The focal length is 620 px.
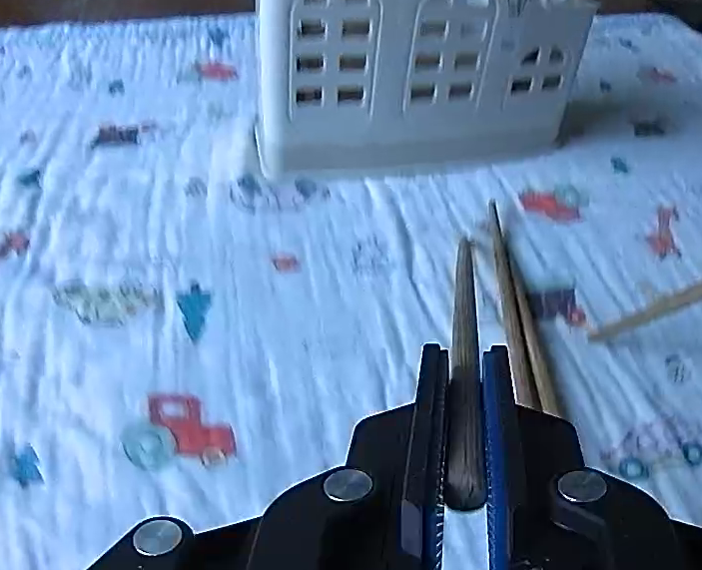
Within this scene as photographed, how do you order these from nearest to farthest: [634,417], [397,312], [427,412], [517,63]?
1. [427,412]
2. [634,417]
3. [397,312]
4. [517,63]

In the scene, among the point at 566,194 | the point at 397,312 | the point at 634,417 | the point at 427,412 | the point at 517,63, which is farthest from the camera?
the point at 566,194

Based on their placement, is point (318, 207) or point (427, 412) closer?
point (427, 412)

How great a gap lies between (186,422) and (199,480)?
0.026 metres

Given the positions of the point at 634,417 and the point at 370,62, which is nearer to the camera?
the point at 634,417

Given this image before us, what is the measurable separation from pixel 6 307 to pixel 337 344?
16.4 cm

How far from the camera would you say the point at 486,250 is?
0.310 m

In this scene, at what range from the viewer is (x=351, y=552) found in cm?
7.8

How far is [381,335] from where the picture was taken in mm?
272

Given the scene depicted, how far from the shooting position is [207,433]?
0.776 ft

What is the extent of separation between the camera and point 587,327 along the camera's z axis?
0.277 meters

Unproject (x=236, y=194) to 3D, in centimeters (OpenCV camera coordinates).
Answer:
(-6.4, -4.8, 33.3)

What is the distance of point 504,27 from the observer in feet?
0.965

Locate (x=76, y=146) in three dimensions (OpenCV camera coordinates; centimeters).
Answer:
(-17.7, -8.1, 35.6)

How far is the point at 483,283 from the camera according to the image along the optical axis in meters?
0.295

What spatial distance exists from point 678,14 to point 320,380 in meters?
0.750

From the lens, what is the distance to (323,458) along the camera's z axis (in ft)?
0.765

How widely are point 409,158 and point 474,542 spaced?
0.217 m

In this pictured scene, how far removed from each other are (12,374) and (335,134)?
207mm

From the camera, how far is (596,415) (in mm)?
245

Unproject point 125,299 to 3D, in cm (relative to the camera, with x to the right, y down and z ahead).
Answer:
(-10.7, 0.9, 27.8)

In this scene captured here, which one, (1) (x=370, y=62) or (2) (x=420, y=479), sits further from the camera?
(1) (x=370, y=62)

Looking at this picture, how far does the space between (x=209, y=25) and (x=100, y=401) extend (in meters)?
0.345
